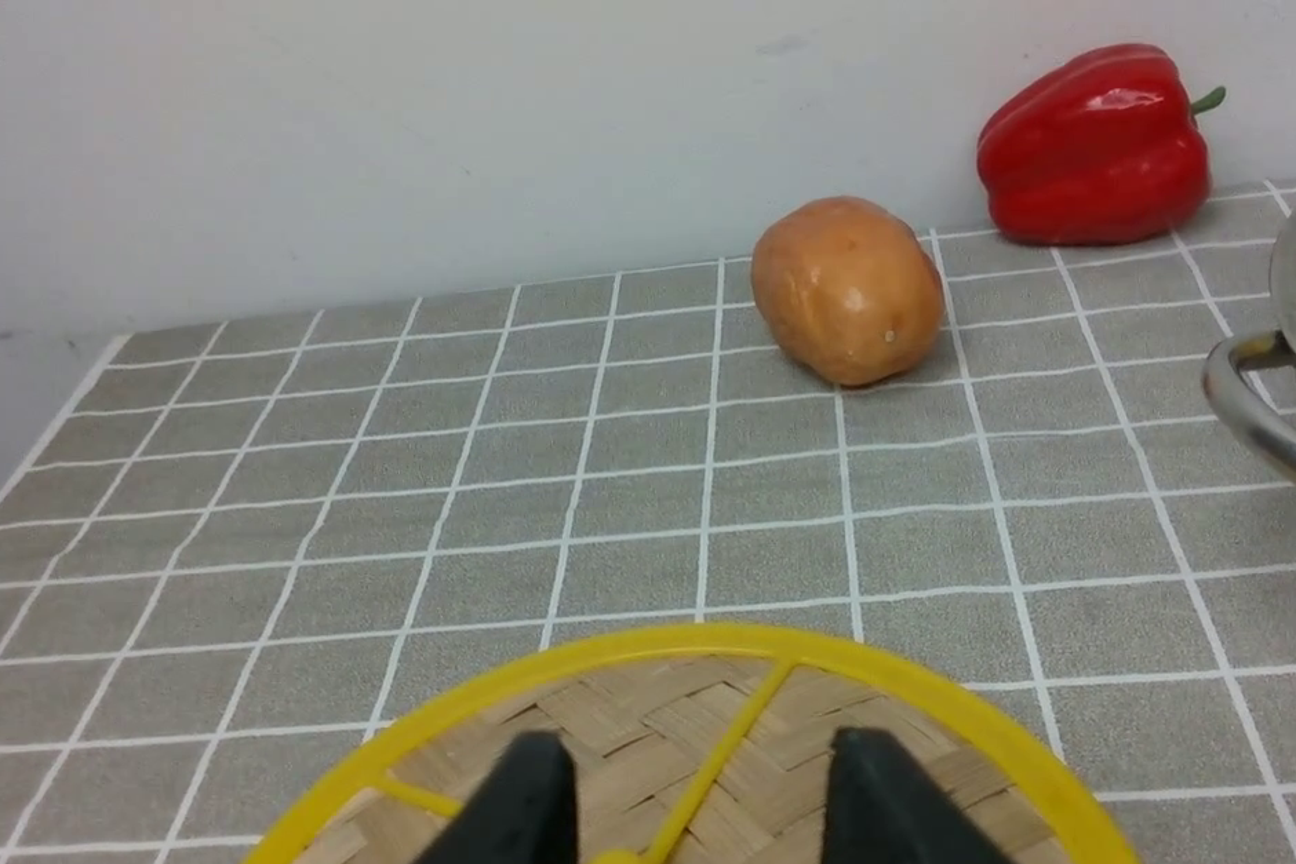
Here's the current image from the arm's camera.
**If detections are sorted by top-left-origin y in descending order, which comes first, the potato or the pepper at <1092, 146>?**
the potato

**In a pixel editor, which arrow, left or right, would you hold to drag a marker placed on the potato over to the pepper at <1092, 146>?**
right

**If a finger tracing straight across the picture must touch the potato before the pepper at <1092, 146>, does it start from the left or right?**
left

